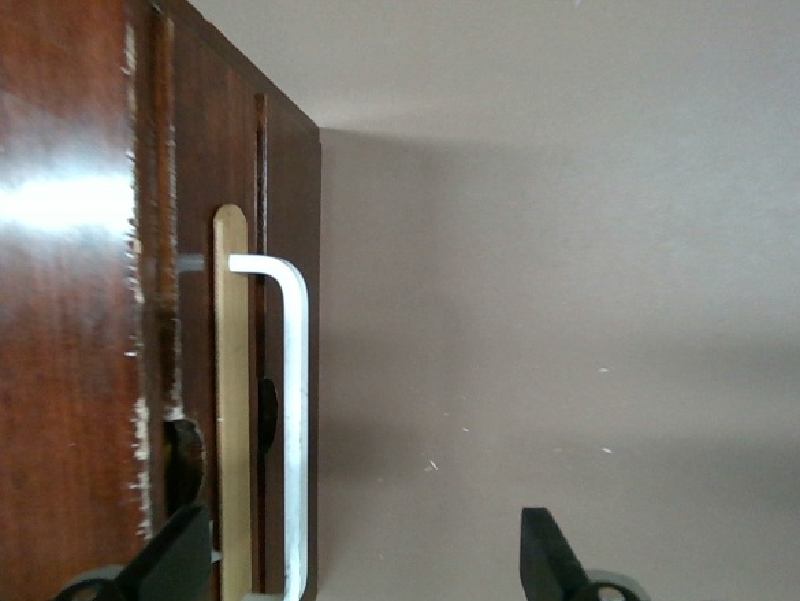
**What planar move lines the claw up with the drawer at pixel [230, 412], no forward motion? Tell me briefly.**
I'd say 6 centimeters left and 2 centimeters up.

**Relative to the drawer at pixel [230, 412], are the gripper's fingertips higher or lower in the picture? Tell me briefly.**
In the picture, the gripper's fingertips appear lower than the drawer at pixel [230, 412].

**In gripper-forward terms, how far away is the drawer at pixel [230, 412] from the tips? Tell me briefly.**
Roughly 7 centimeters ahead of the tips.

